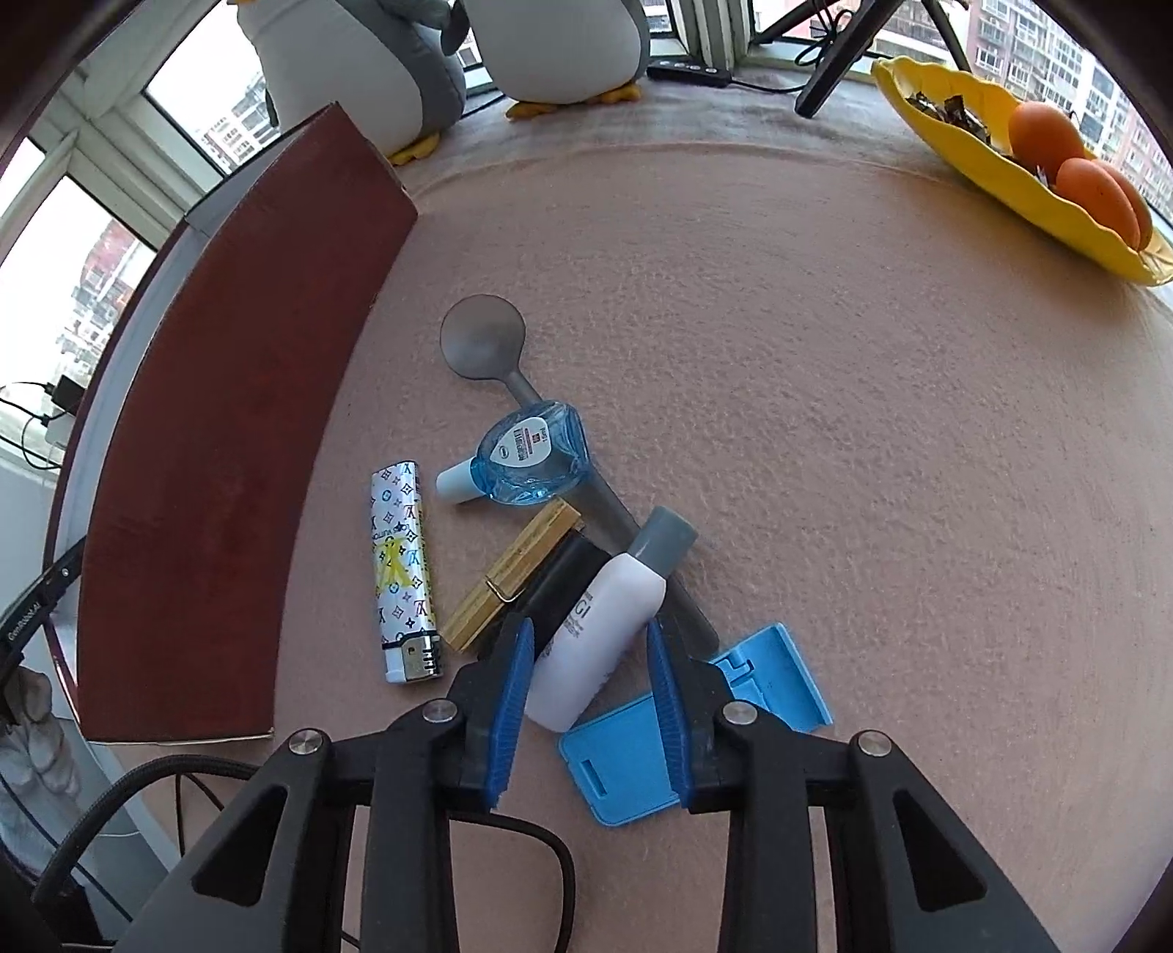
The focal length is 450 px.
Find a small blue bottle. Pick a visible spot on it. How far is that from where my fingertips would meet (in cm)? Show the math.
Where the fingertips would meet: at (592, 634), depth ≈ 12.9 cm
Small blue bottle: at (531, 458), depth ≈ 13.7 cm
Forward = object depth - fingertip depth = 13.7 - 12.9 = 0.8 cm
Right of the fingertips ≈ -1.8 cm
Down from the fingertips ≈ -5.2 cm
Total distance = √(forward² + right² + down²) = √(0.8² + (-1.8)² + (-5.2)²) = 5.6 cm
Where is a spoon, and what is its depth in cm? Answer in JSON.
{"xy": [482, 332], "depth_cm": 16.9}
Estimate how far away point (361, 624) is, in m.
0.161
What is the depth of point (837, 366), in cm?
14.3
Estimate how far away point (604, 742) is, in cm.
12.5
